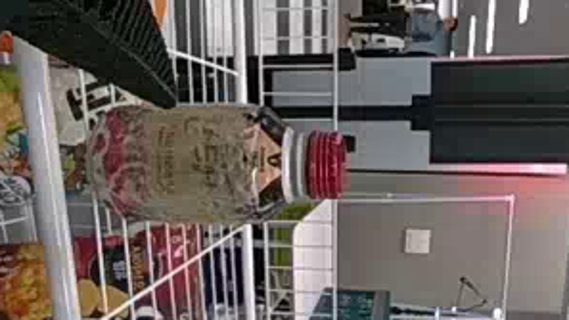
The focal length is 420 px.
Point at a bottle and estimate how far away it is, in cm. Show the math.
Pixel: (192, 163)
Endpoints: (87, 163), (343, 163)
Apparent size = 343 - 87 = 256 px
Actual size ~ 13.4 cm
Distance from the camera = focal length * actual size / apparent size = 420 * 13.4 / 256 = 22.0 cm
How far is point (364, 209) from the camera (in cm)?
216.5
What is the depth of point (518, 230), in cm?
203.0
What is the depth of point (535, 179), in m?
1.97
